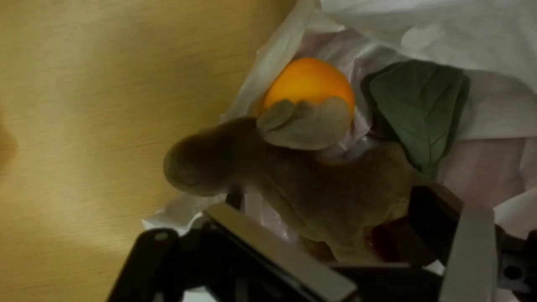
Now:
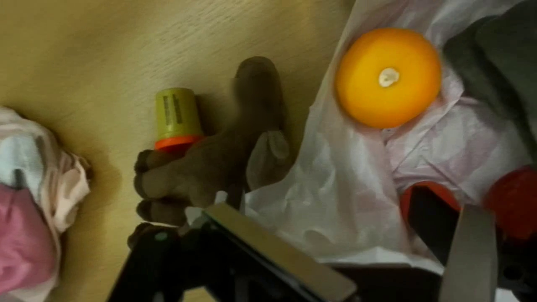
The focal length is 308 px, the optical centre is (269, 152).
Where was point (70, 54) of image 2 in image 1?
out of view
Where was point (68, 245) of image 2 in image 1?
out of view
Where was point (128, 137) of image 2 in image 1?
[30, 104]
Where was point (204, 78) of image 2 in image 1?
[129, 57]
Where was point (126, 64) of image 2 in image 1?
[34, 20]
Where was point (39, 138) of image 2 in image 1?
out of view
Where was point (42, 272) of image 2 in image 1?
out of view
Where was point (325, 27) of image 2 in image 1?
[264, 34]
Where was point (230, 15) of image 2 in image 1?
out of view
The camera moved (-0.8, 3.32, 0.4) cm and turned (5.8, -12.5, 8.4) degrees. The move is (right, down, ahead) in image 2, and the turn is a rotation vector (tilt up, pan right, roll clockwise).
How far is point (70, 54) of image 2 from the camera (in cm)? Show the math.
In image 1: out of view, so can't triangulate
Estimated depth ≈ 36.0 cm
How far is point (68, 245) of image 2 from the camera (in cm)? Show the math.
In image 1: out of view, so can't triangulate
Estimated depth ≈ 39.8 cm
